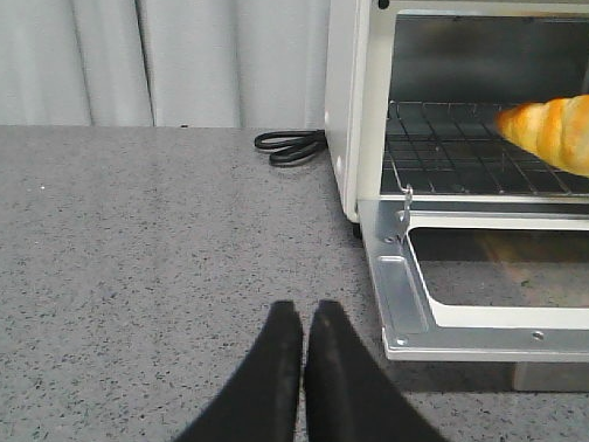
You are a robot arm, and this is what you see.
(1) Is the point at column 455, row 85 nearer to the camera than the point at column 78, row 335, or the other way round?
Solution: The point at column 78, row 335.
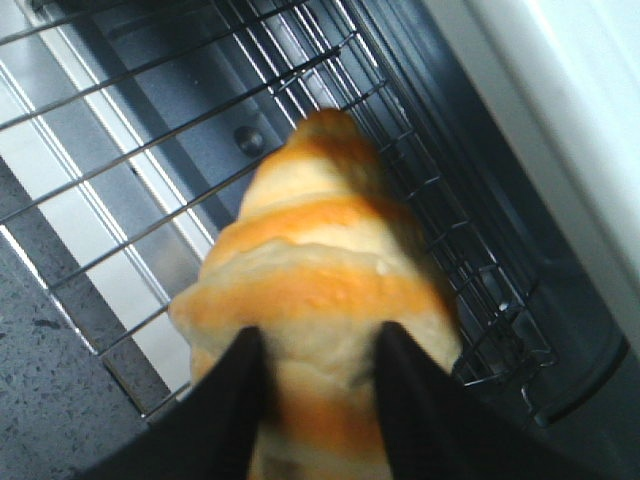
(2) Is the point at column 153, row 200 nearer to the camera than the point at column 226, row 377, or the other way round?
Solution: The point at column 226, row 377.
